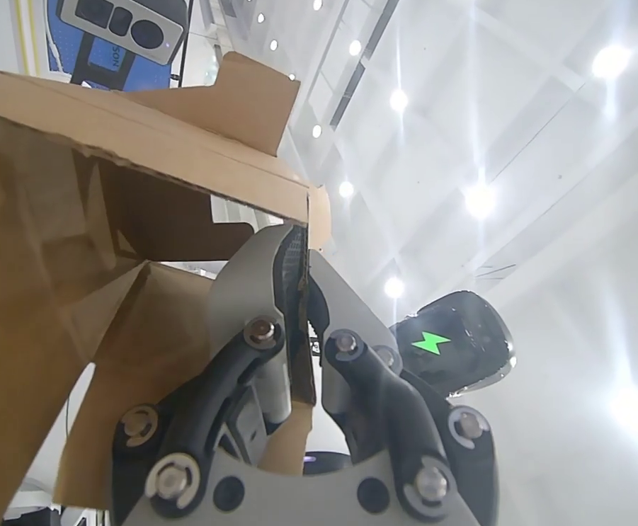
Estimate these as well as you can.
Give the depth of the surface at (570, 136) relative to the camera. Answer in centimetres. 397.3 cm
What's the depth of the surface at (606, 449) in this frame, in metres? 3.595 m
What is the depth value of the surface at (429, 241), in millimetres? 5085 mm
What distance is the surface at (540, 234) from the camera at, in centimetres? 427.3 cm
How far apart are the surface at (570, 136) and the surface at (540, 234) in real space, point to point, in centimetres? 119.6 cm
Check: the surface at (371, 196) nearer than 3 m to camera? no
